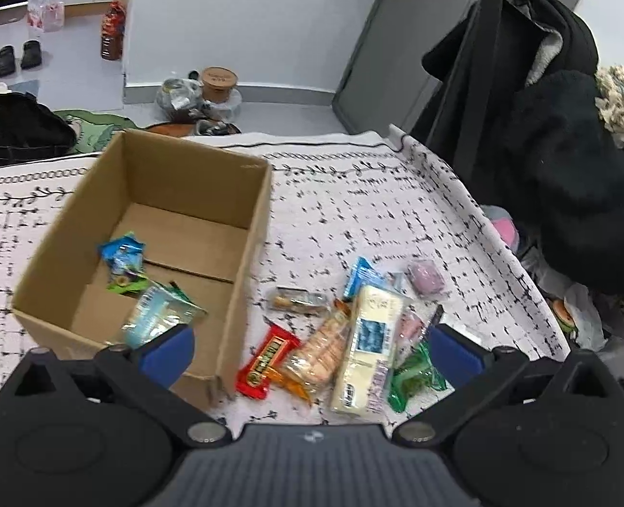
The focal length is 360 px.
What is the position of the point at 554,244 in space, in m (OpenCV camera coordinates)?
(0.347, -0.011, 0.432)

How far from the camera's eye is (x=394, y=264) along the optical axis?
16.16 inches

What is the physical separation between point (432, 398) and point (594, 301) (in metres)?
0.419

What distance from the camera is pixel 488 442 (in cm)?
5.3

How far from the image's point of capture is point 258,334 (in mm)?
321

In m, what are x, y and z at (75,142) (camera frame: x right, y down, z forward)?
(-0.743, -0.341, 0.913)

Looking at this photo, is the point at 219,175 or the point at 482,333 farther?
the point at 482,333

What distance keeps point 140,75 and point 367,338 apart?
51.91 inches

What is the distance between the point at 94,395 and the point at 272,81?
1.504 meters

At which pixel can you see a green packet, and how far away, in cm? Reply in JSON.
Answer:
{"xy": [413, 373], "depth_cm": 30.6}

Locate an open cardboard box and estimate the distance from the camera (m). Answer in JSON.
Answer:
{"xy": [193, 182], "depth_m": 0.333}

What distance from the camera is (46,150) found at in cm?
78.4

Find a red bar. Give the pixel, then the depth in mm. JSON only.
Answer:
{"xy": [268, 361], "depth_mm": 292}

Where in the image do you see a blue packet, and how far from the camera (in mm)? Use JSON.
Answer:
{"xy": [123, 253], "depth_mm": 296}

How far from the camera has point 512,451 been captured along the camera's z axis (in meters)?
0.049

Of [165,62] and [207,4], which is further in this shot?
[165,62]

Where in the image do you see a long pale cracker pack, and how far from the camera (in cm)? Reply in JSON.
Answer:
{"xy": [367, 344], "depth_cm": 29.8}

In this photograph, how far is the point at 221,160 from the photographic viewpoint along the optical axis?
31.2 centimetres

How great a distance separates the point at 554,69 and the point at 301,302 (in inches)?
21.33

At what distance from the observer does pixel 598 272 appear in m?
0.395

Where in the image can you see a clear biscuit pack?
[316,349]

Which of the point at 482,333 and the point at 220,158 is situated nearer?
the point at 220,158

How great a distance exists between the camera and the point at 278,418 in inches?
10.88
